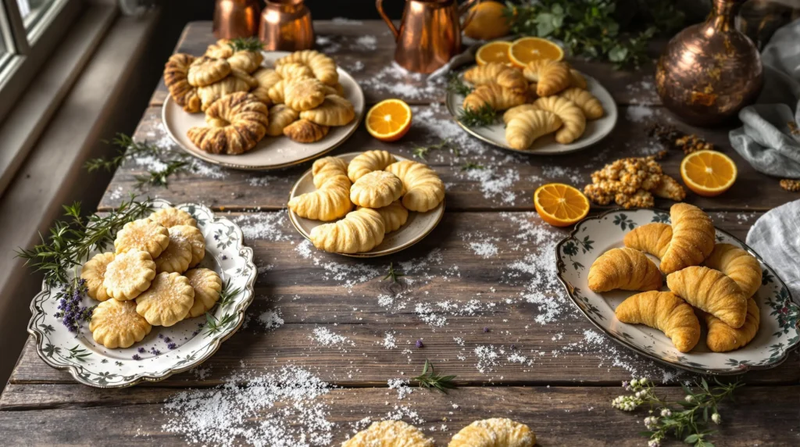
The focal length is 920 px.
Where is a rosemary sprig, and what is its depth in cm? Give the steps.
Location: (78, 239)
Endpoints: (30, 266), (148, 199)
Apparent span = √((148 - 30)² + (266 - 199)²) = 136 px
Real span ≈ 16.7 cm
Distance from the camera = focal length · real span / apparent span = 920 · 16.7 / 136 = 113.0 cm
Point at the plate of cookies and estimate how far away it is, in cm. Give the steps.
Location: (148, 299)
Endpoints: (42, 358), (242, 244)
Apparent span = √((242 - 42)² + (358 - 244)²) = 230 px
Real span ≈ 26.4 cm
Distance from the camera = focal length · real span / apparent span = 920 · 26.4 / 230 = 105.6 cm
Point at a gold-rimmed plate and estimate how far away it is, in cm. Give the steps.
Location: (269, 144)
Endpoints: (173, 139), (360, 122)
Apparent span = √((360 - 173)² + (139 - 122)²) = 188 px
Real span ≈ 27.3 cm
Distance from the camera = focal length · real span / apparent span = 920 · 27.3 / 188 = 133.6 cm
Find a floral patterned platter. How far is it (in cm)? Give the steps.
Location: (161, 339)
Endpoints: (57, 368), (254, 267)
Apparent span = √((254 - 57)² + (368 - 267)²) = 221 px
Real span ≈ 25.1 cm
Distance from the camera = focal length · real span / apparent span = 920 · 25.1 / 221 = 104.5 cm
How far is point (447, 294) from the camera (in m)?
1.144
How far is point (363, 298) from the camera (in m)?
1.137
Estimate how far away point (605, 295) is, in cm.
112.4
